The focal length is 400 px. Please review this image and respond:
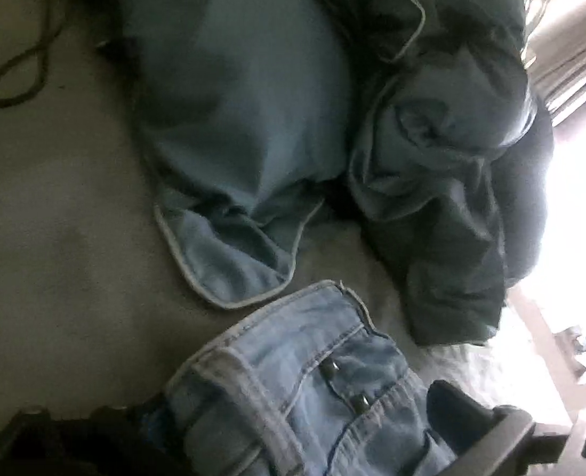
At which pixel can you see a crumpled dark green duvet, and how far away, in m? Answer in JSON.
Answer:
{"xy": [449, 141], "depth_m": 0.353}

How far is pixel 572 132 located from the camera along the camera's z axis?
206.7 centimetres

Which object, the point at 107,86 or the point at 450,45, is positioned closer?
the point at 107,86

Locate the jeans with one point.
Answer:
(305, 397)

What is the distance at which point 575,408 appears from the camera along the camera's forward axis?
1.85 meters

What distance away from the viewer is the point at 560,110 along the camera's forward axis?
185.8 cm

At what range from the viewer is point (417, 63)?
33.0 centimetres

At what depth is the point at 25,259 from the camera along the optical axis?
127mm

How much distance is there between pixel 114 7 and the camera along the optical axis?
227 millimetres

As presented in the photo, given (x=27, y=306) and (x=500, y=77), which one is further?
(x=500, y=77)

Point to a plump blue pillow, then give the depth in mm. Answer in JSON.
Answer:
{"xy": [236, 104], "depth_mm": 214}

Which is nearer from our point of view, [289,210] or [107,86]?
[107,86]

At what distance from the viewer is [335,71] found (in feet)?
1.02

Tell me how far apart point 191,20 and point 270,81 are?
0.06m

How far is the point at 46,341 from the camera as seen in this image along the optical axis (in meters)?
0.12

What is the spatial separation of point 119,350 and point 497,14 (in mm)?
602

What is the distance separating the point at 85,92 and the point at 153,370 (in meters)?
0.17

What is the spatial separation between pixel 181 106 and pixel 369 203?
0.23m

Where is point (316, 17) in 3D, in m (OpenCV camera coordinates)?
(0.017, -0.188, 0.301)

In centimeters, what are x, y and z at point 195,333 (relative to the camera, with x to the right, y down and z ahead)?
(-4.2, 4.0, 16.5)
